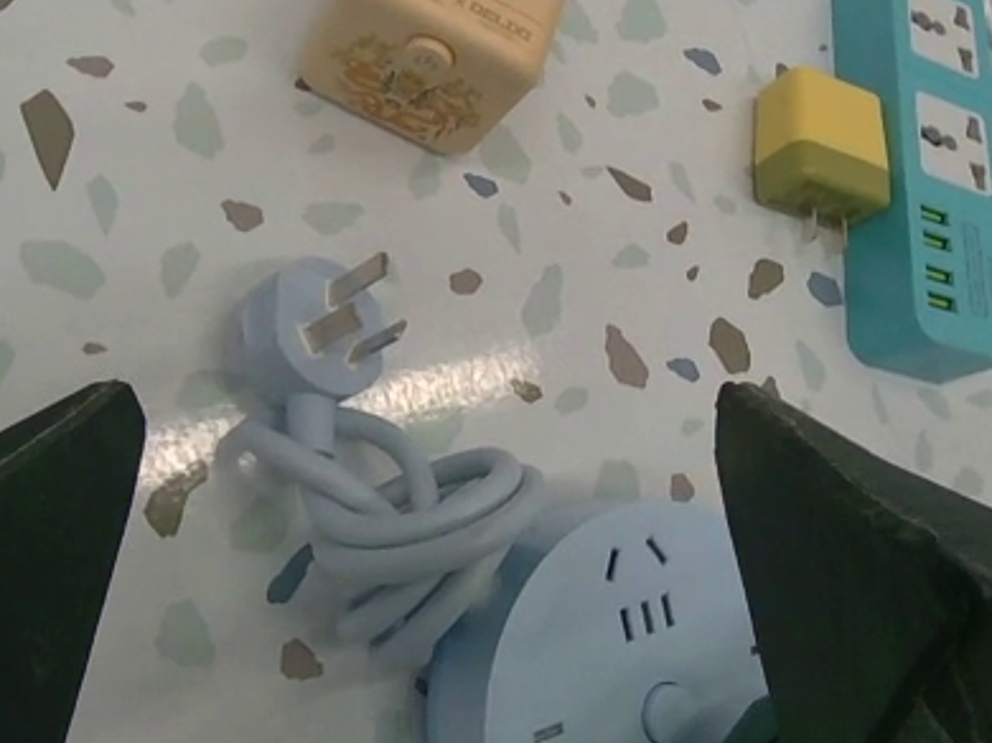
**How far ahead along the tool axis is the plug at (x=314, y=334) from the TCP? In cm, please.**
6.2 centimeters

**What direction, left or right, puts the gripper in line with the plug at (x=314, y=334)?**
left

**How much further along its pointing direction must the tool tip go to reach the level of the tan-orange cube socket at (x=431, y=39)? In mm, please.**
122 millimeters

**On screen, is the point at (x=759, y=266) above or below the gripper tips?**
above

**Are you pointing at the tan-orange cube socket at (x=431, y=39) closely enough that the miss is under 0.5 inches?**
no

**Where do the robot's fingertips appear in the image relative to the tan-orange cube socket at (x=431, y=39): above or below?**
below

